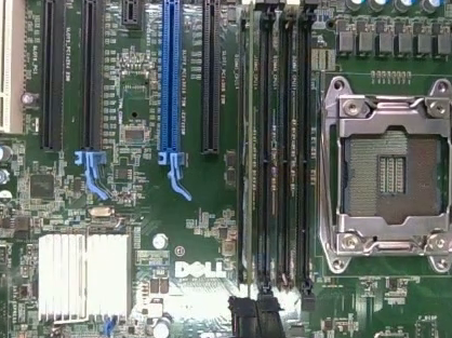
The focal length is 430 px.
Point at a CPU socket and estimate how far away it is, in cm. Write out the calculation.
Pixel: (393, 187)
Endpoints: (395, 96), (395, 255)
Size in pixels = 255 - 96 = 159 px
Physical size ≈ 8.3 cm
Distance = focal length · physical size / size in pixels = 430 · 8.3 / 159 = 22.4 cm
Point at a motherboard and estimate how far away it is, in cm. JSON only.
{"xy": [287, 99], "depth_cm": 22.3}
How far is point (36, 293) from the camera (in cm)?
22.0
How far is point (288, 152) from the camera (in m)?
0.223
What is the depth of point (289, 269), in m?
0.221
